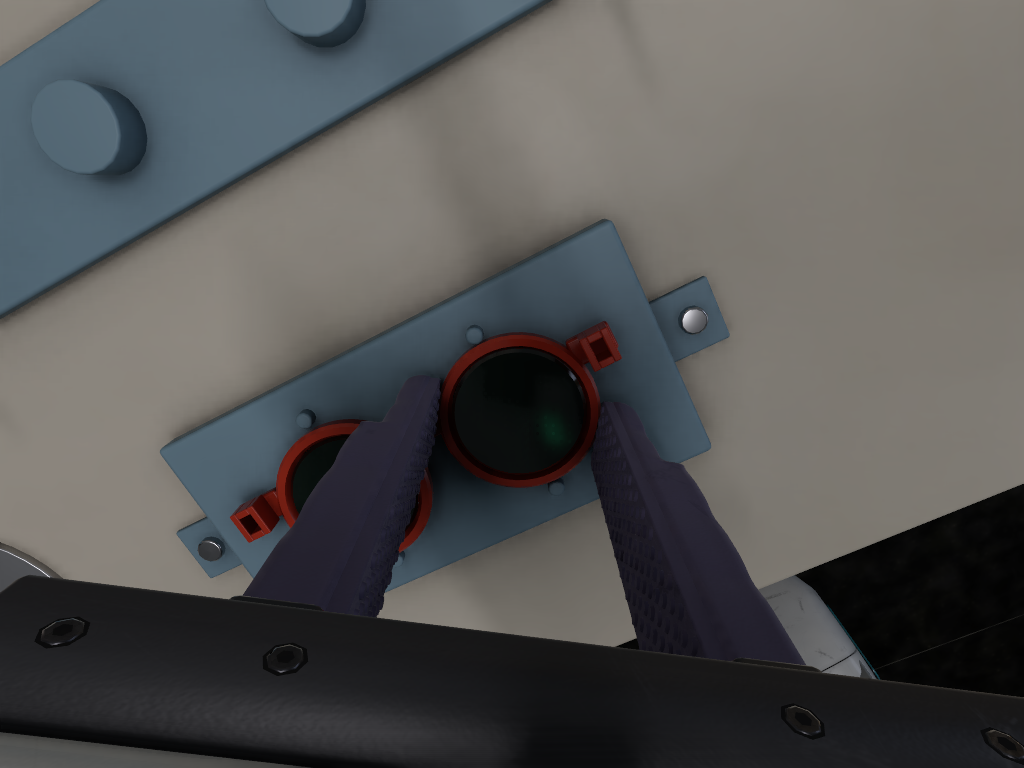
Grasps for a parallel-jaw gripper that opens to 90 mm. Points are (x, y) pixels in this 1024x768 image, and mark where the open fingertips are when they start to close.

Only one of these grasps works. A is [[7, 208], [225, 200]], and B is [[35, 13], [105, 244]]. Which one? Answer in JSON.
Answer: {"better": "B", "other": "slips"}

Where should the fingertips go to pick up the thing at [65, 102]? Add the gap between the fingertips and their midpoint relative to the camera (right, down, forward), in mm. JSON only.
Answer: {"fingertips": [[98, 44], [102, 208]], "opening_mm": 47, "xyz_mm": [-126, -78, 187]}

